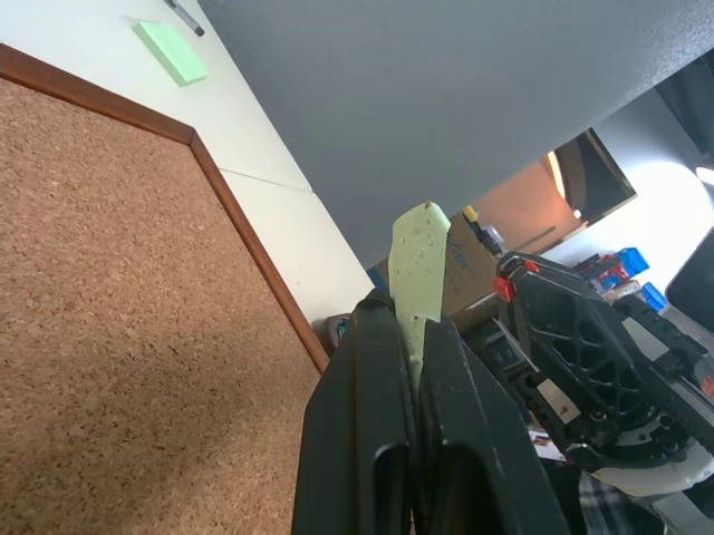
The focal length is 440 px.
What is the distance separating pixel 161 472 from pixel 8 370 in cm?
5.0

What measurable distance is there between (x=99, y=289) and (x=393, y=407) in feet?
0.408

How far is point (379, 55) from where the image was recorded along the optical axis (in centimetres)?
72.4

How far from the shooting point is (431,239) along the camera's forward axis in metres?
0.087

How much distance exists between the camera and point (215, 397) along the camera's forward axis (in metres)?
0.168

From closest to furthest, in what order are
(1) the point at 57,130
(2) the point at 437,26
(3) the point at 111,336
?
(3) the point at 111,336 < (1) the point at 57,130 < (2) the point at 437,26

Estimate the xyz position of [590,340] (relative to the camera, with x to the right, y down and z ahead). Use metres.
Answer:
(0.069, 0.021, 0.130)

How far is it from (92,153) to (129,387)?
0.108m

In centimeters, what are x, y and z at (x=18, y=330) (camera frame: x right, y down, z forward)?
(-9.0, 1.6, 11.5)

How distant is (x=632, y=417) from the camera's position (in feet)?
0.494

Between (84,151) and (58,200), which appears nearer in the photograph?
(58,200)

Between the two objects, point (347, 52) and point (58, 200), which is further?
point (347, 52)

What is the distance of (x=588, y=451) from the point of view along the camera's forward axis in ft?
0.525

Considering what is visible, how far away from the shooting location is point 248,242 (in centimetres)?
26.8

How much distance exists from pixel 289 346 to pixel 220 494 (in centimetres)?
10.5

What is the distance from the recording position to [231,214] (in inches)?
10.63

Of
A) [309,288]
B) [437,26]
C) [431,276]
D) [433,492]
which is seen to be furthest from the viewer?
[437,26]

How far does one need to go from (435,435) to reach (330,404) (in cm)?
1.7

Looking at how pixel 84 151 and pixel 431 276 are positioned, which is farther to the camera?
pixel 84 151

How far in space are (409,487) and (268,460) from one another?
127 millimetres

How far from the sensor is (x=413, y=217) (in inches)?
3.69

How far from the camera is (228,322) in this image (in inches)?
8.00

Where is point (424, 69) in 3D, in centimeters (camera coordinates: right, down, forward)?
(11.1, -34.0, 74.0)
